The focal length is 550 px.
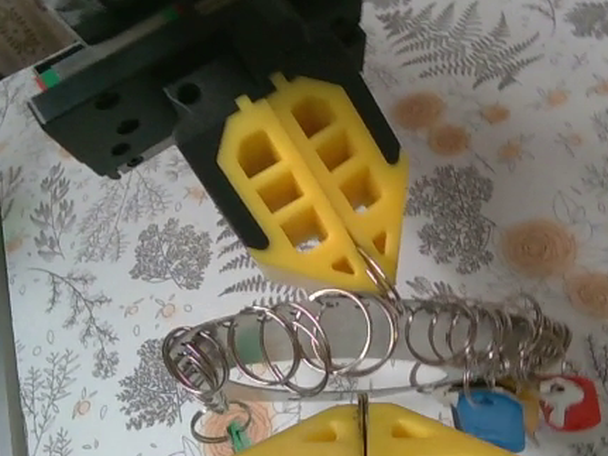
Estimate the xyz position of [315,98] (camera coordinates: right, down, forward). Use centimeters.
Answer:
(0.3, -3.5, 14.9)

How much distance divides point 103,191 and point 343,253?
350 millimetres

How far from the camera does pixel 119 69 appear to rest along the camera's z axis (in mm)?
142

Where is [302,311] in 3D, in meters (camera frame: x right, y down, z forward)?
(0.000, 0.024, 0.159)

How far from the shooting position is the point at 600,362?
259 millimetres

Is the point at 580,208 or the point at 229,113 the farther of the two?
the point at 580,208

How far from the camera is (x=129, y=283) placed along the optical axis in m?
0.39

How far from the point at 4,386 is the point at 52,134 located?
281 mm

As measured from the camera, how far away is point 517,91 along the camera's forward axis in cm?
38.6

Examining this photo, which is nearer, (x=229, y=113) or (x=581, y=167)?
(x=229, y=113)

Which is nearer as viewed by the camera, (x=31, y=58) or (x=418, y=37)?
(x=418, y=37)

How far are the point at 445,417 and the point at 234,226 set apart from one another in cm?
17.5

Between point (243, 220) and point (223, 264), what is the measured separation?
22.8 centimetres

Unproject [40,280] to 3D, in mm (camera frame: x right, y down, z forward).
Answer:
(-188, 37, 412)

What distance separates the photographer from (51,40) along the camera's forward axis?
0.69 m

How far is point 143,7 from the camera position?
0.438 feet

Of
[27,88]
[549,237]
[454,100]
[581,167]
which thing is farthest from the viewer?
[27,88]

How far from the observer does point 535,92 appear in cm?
38.0

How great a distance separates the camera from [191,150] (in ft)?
0.48

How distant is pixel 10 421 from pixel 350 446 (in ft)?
1.10

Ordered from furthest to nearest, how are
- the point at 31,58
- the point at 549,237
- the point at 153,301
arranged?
the point at 31,58, the point at 153,301, the point at 549,237

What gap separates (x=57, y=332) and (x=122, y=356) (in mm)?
58

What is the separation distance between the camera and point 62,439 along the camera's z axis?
326 millimetres
